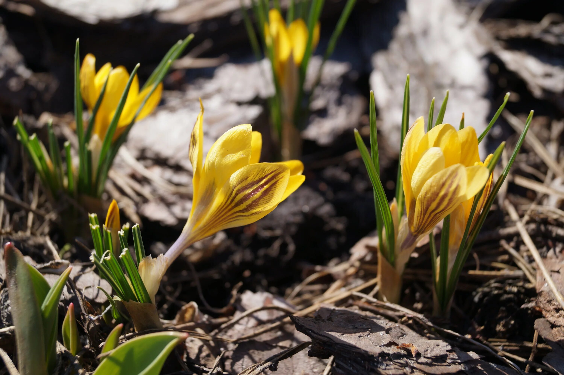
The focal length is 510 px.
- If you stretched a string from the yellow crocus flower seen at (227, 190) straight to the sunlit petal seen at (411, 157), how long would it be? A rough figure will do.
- About 7 cm, straight-line.
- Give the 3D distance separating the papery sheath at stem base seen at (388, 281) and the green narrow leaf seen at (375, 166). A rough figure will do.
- Approximately 6 cm.
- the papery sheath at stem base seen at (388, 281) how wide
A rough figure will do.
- My estimate is 1 cm.
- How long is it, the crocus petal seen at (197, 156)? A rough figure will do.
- around 4 cm
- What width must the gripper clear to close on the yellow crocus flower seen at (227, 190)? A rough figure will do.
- That'd be about 4 cm.
